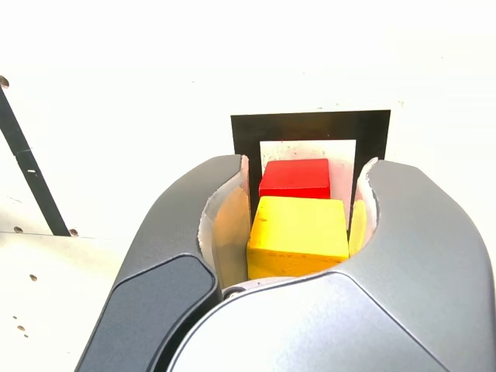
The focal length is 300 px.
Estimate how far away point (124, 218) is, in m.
0.260
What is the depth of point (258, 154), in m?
0.207
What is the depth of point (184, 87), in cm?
19.5
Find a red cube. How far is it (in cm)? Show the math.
Pixel: (293, 178)
Opposite edges: (262, 178), (329, 178)
Apparent span = 329 − 262 = 67 px
Real span ≈ 4.0 cm
Depth = focal length × real span ÷ apparent span = 300 × 4.0 ÷ 67 = 17.9 cm
